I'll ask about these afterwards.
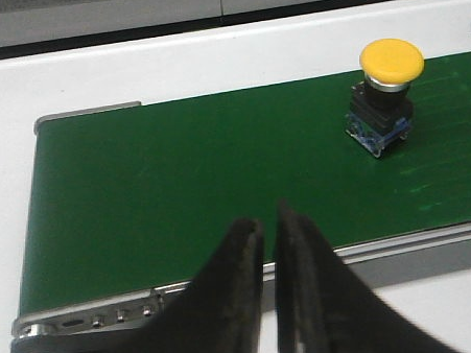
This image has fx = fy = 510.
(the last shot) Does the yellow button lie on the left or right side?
right
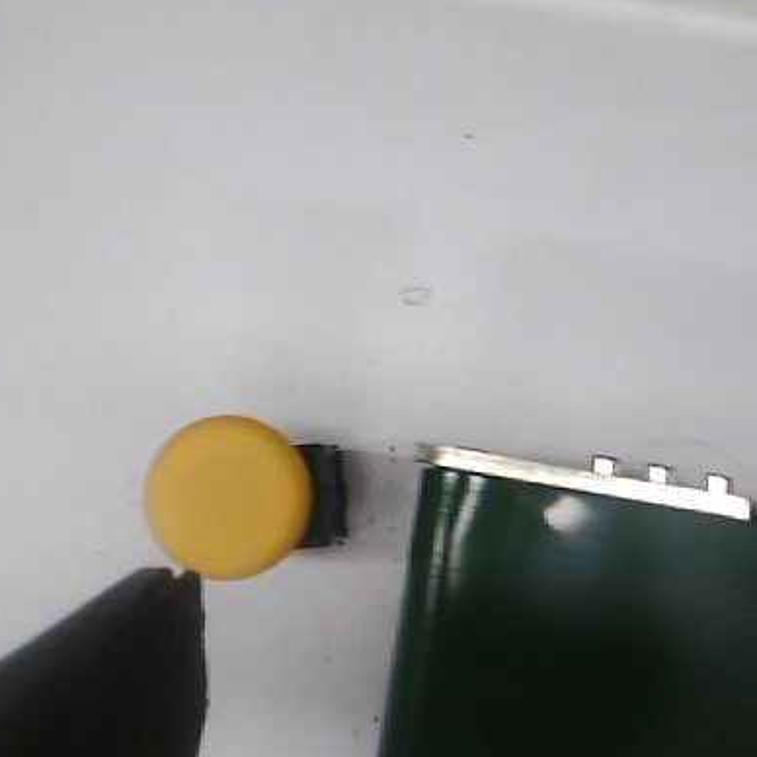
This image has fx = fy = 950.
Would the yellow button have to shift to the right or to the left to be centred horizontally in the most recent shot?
right
